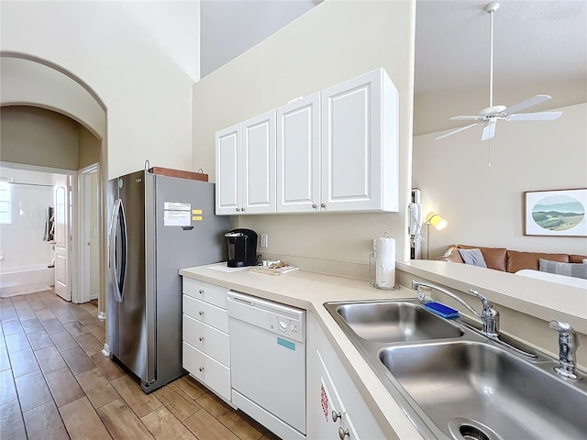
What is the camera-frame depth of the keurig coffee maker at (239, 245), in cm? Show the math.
Opposite edges: (240, 228), (240, 267)
Real size parallel to the image plane ~ 34.5 cm
Size in pixels = 267 - 228 = 39 px
Focal length ~ 250 px
Distance from the camera = focal length * real size / size in pixels = 250 * 34.5 / 39 = 221.2 cm
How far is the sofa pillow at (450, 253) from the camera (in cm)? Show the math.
Opposite edges: (438, 258), (462, 259)
Real size parallel to the image plane ~ 37.4 cm
Size in pixels = sqrt((462 - 438)**2 + (259 - 258)**2) = 24 px
Distance from the camera = focal length * real size / size in pixels = 250 * 37.4 / 24 = 389.6 cm
